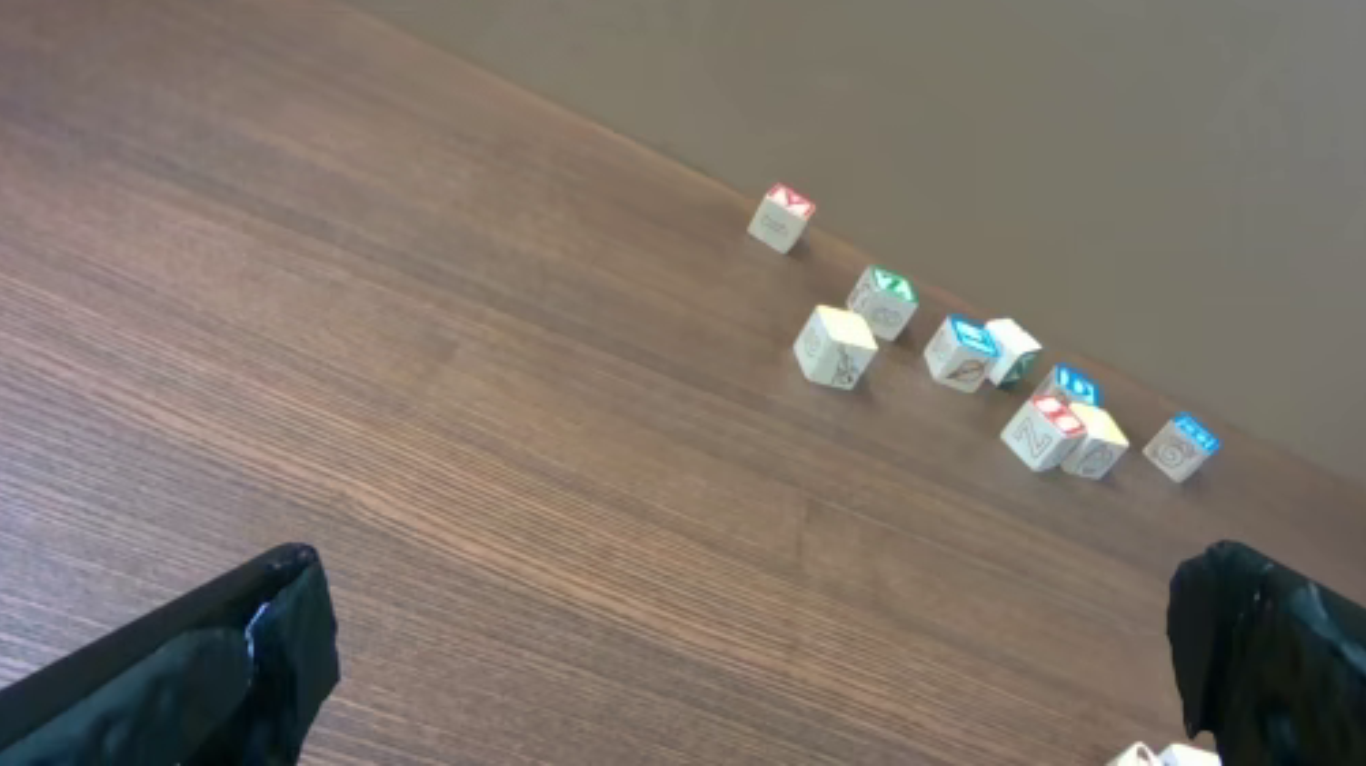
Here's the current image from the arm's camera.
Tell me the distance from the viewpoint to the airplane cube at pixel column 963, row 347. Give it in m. About 0.521 m from the camera.
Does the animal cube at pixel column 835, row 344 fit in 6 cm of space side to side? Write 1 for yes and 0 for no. 1
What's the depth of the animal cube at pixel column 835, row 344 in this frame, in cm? Approximately 45.7 cm.
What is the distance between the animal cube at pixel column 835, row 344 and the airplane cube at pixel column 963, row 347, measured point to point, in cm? Around 10.3 cm.
